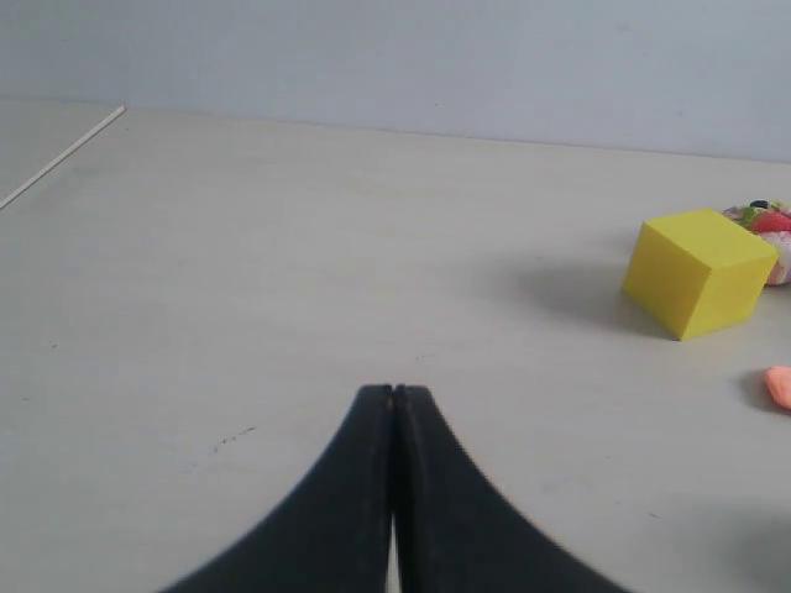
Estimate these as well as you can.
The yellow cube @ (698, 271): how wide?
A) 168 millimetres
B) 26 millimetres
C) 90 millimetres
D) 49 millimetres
C)

